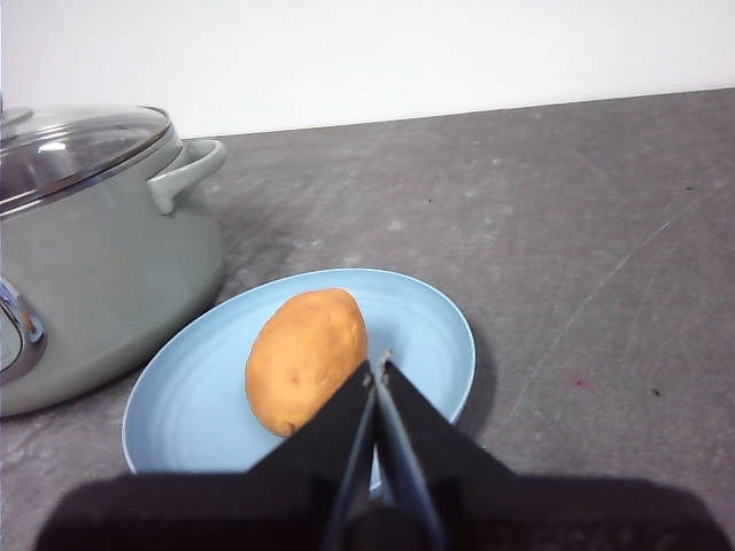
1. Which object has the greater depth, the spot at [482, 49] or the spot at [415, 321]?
That would be the spot at [482, 49].
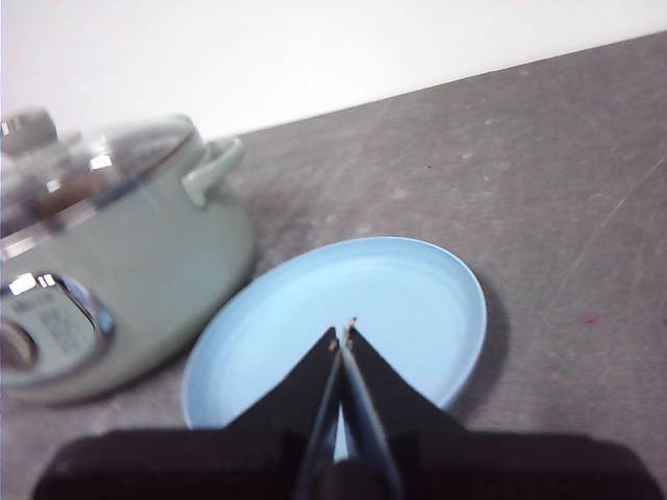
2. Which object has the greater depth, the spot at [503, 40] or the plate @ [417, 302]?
That would be the spot at [503, 40].
